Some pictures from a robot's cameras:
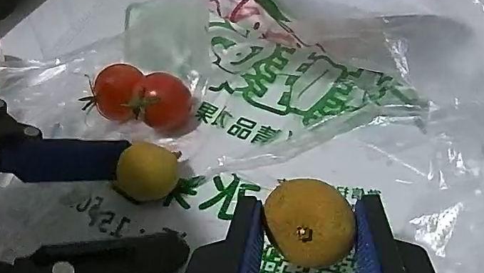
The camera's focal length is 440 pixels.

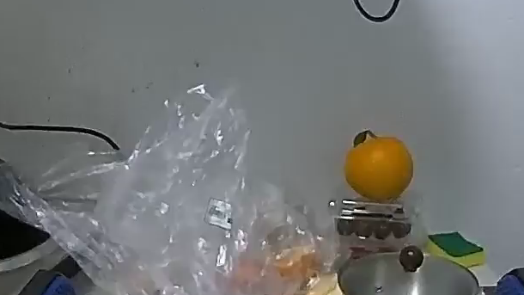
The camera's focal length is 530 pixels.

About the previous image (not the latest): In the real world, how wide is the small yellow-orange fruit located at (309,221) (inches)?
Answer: 0.9 in
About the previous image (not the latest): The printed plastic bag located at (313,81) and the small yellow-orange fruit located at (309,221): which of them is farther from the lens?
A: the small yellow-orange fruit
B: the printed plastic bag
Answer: B
